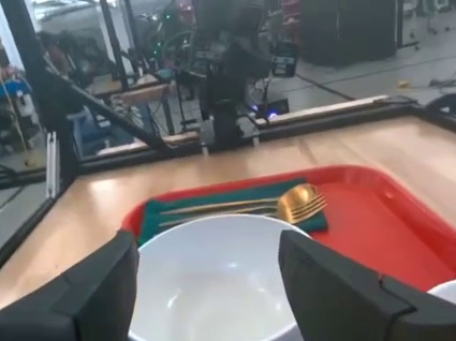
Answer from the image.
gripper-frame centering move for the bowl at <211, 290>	1.7 centimetres right / 12.7 centimetres down
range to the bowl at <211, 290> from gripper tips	20.0 centimetres
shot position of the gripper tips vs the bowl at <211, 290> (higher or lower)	higher
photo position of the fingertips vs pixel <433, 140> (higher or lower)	lower
